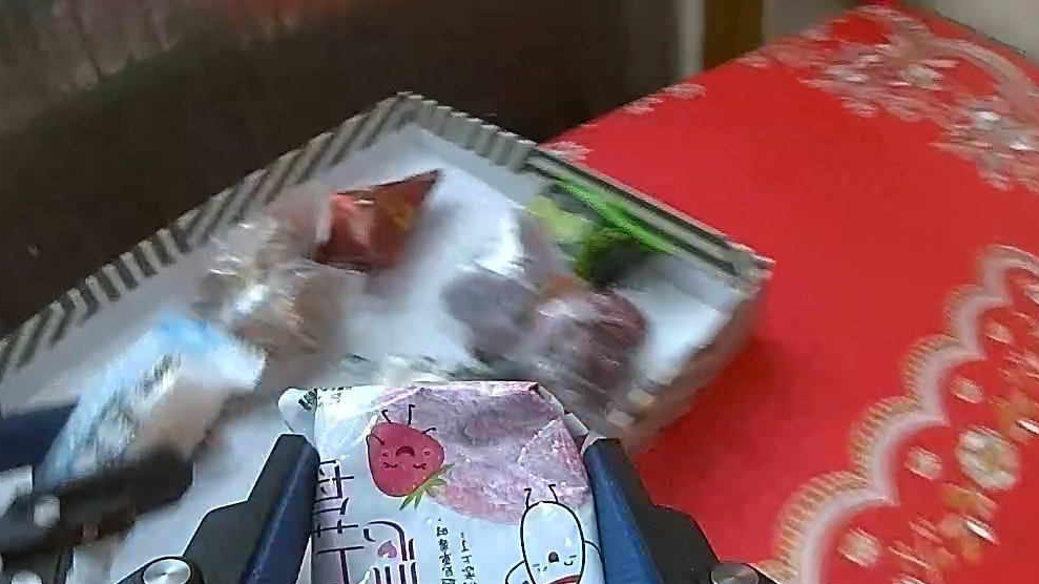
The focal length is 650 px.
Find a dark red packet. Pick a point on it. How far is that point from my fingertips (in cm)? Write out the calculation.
Where the fingertips would meet: at (451, 479), depth ≈ 12.9 cm
Dark red packet: at (370, 223), depth ≈ 27.9 cm
Ahead = object depth - fingertip depth = 27.9 - 12.9 = 15.0 cm
Right of the fingertips ≈ -3.4 cm
Down from the fingertips ≈ -7.0 cm
Straight-line distance = sqrt(ahead^2 + right^2 + down^2) = sqrt(15.0^2 + (-3.4)^2 + (-7.0)^2) = 16.9 cm
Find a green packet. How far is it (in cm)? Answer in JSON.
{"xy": [591, 227], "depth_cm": 24.6}
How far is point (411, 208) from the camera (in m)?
0.29
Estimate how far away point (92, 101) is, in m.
0.38
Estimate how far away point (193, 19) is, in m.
0.39
